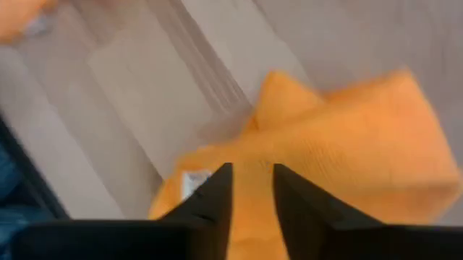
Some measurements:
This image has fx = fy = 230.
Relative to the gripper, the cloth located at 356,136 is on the right.
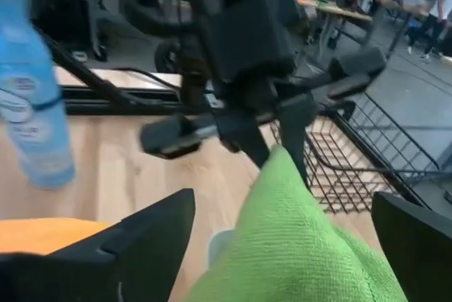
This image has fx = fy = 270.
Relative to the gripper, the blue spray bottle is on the left.
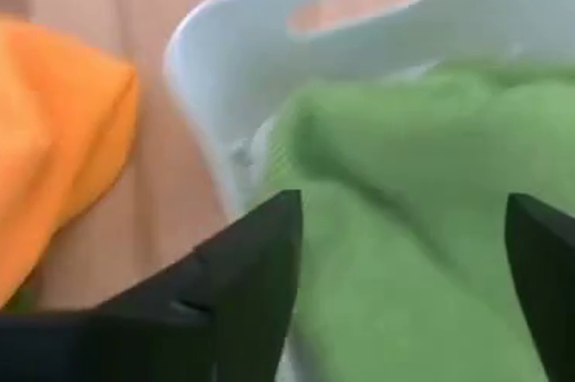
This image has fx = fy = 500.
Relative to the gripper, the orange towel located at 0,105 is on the left.
